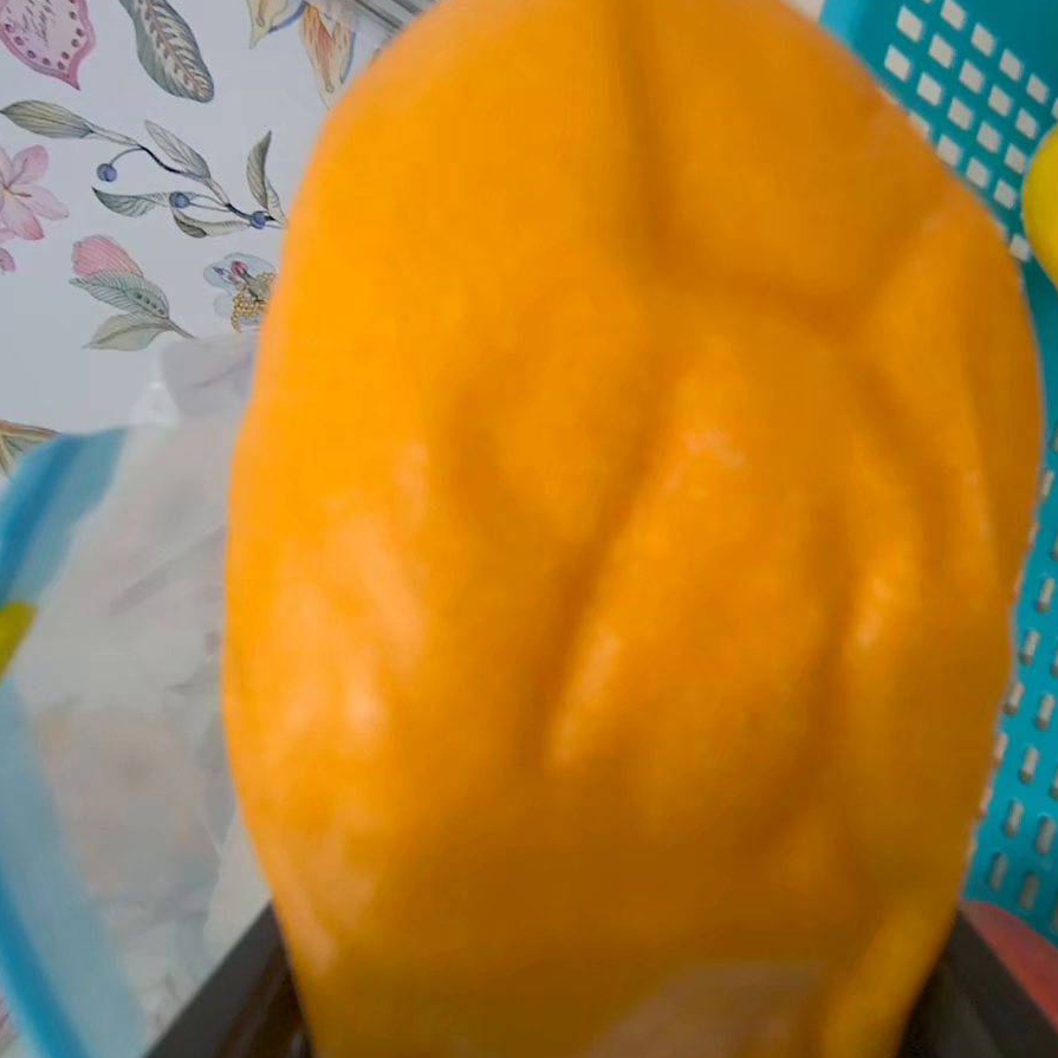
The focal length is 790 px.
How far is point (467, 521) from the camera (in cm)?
5.6
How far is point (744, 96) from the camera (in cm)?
6.3
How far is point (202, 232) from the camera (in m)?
0.618
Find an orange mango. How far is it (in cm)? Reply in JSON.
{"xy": [630, 520], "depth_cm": 5.9}
